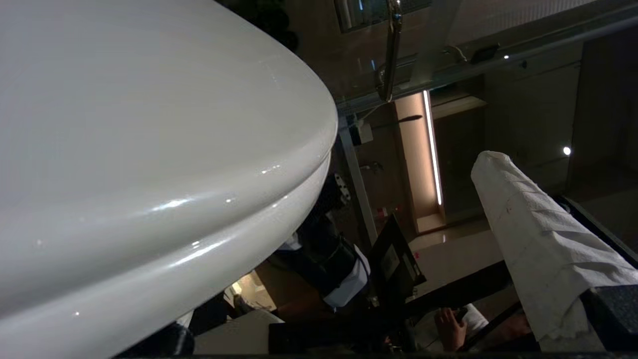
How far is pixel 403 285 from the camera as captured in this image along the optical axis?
1.024m

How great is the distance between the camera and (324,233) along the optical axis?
1.984 feet

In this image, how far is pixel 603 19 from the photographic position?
1.031 metres
